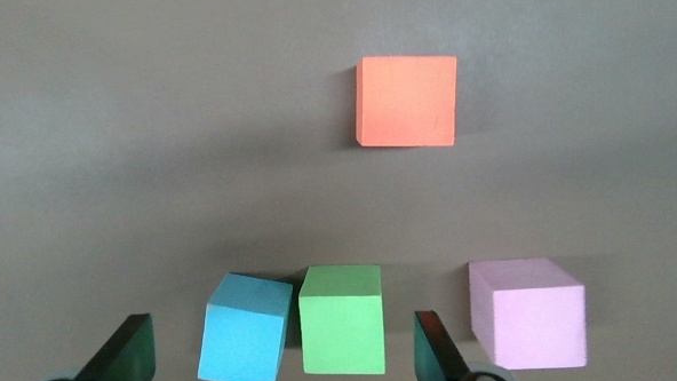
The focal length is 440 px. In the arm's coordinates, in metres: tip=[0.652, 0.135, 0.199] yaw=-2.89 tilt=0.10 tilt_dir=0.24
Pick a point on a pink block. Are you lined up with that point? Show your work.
Pink block: pixel (528, 304)
Where the gripper would land: (323, 201)
Gap right in the picture ≈ 0.147 m
Gap up in the picture ≈ -0.059 m
Picture right, in the arm's axes = (cos(yaw), sin(yaw)) = (cos(-2.89), sin(-2.89)) = (-0.969, -0.249)
Picture up, in the arm's axes = (-sin(yaw), cos(yaw)) = (0.249, -0.969)
Move = gap right × picture right + gap up × picture up = 0.147 × (-0.969, -0.249) + (-0.059) × (0.249, -0.969) = (-0.157, 0.021) m
New position = tip + move = (0.652, 0.135) + (-0.157, 0.021) = (0.495, 0.156) m
Distance to move = √((-0.157)² + 0.021²) = 0.158 m
Lined up (within 0.02 m)? 0.158 ≥ 0.02, so no
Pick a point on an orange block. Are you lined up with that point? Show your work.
Orange block: pixel (406, 93)
Where the gripper would land: (323, 201)
Gap right in the picture ≈ 0.060 m
Gap up in the picture ≈ 0.087 m
Picture right, in the arm's axes = (cos(yaw), sin(yaw)) = (cos(-2.89), sin(-2.89)) = (-0.969, -0.249)
Picture up, in the arm's axes = (-sin(yaw), cos(yaw)) = (0.249, -0.969)
Move = gap right × picture right + gap up × picture up = 0.060 × (-0.969, -0.249) + 0.087 × (0.249, -0.969) = (-0.036, -0.099) m
New position = tip + move = (0.652, 0.135) + (-0.036, -0.099) = (0.616, 0.036) m
Distance to move = √((-0.036)² + (-0.099)²) = 0.105 m
Lined up (within 0.02 m)? 0.105 ≥ 0.02, so no
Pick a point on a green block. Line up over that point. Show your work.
Green block: pixel (340, 298)
Where the gripper would land: (323, 201)
Gap right in the picture ≈ 0.015 m
Gap up in the picture ≈ -0.057 m
Picture right, in the arm's axes = (cos(yaw), sin(yaw)) = (cos(-2.89), sin(-2.89)) = (-0.969, -0.249)
Picture up, in the arm's axes = (-sin(yaw), cos(yaw)) = (0.249, -0.969)
Move = gap right × picture right + gap up × picture up = 0.015 × (-0.969, -0.249) + (-0.057) × (0.249, -0.969) = (-0.029, 0.051) m
New position = tip + move = (0.652, 0.135) + (-0.029, 0.051) = (0.623, 0.186) m
Distance to move = √((-0.029)² + 0.051²) = 0.059 m
Lined up already (within 0.02 m)? 0.059 ≥ 0.02, so no
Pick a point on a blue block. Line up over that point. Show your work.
Blue block: pixel (246, 320)
Where the gripper would land: (323, 201)
Gap right in the picture ≈ -0.052 m
Gap up in the picture ≈ -0.075 m
Picture right, in the arm's axes = (cos(yaw), sin(yaw)) = (cos(-2.89), sin(-2.89)) = (-0.969, -0.249)
Picture up, in the arm's axes = (-sin(yaw), cos(yaw)) = (0.249, -0.969)
Move = gap right × picture right + gap up × picture up = -0.052 × (-0.969, -0.249) + (-0.075) × (0.249, -0.969) = (0.032, 0.086) m
New position = tip + move = (0.652, 0.135) + (0.032, 0.086) = (0.684, 0.221) m
Distance to move = √(0.032² + 0.086²) = 0.092 m
Lined up already (within 0.02 m)? 0.092 ≥ 0.02, so no
